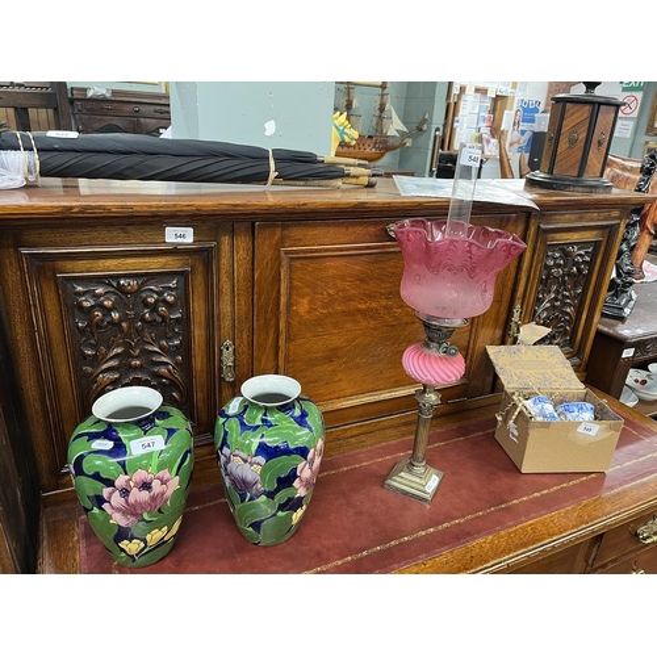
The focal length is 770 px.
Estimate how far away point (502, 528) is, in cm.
158.2
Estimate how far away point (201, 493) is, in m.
1.639
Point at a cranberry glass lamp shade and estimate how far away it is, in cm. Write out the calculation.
Pixel: (452, 266)
Opposite edges: (404, 270), (526, 247)
Size in pixels = √((526 - 404)² + (270 - 247)²) = 124 px
True size ≈ 23.5 cm
Depth = focal length · true size / size in pixels = 770 · 23.5 / 124 = 145.9 cm
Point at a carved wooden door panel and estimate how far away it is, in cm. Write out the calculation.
Pixel: (126, 327)
Opposite edges: (32, 409), (229, 241)
Size in pixels = √((229 - 32)² + (409 - 241)²) = 259 px
True size ≈ 49.6 cm
Depth = focal length · true size / size in pixels = 770 · 49.6 / 259 = 147.5 cm
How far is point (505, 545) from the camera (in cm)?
154.7
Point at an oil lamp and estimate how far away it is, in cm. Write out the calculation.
Pixel: (444, 306)
Opposite edges: (410, 496), (473, 143)
Size in pixels = √((473 - 410)² + (496 - 143)²) = 359 px
True size ≈ 69.0 cm
Depth = focal length · true size / size in pixels = 770 · 69.0 / 359 = 148.0 cm
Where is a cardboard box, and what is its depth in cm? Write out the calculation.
Pixel: (549, 435)
Opposite edges: (498, 347), (594, 471)
Size in pixels = √((594 - 498)² + (471 - 347)²) = 157 px
True size ≈ 35.9 cm
Depth = focal length · true size / size in pixels = 770 · 35.9 / 157 = 176.1 cm
